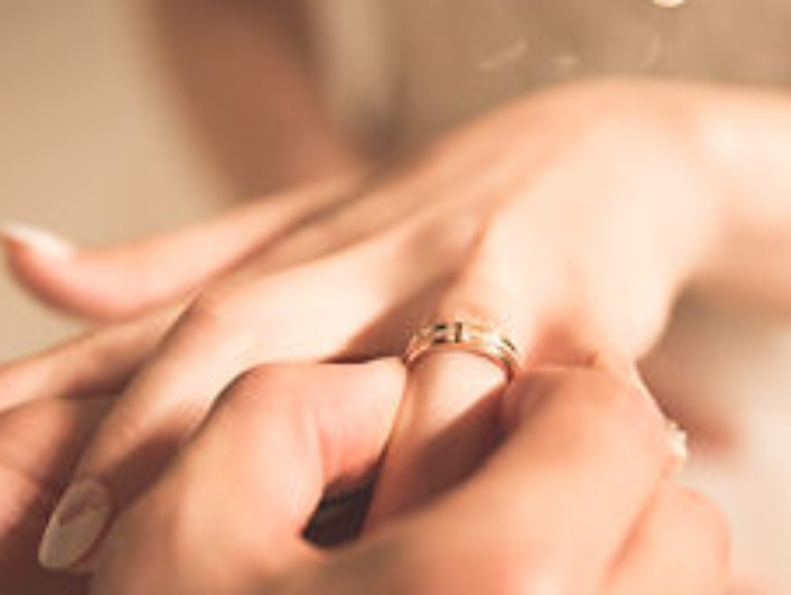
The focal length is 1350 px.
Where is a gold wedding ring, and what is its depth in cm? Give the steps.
Position in the image: (467, 344)
Endpoints: (414, 337), (519, 351)
Span in the image = √((519 − 414)² + (351 − 337)²) = 106 px
True span ≈ 1.9 cm
Depth = focal length × true span ÷ span in the image = 1350 × 1.9 ÷ 106 = 24.2 cm
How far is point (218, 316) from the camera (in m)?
0.257
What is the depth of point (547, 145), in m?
0.305
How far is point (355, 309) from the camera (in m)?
0.269
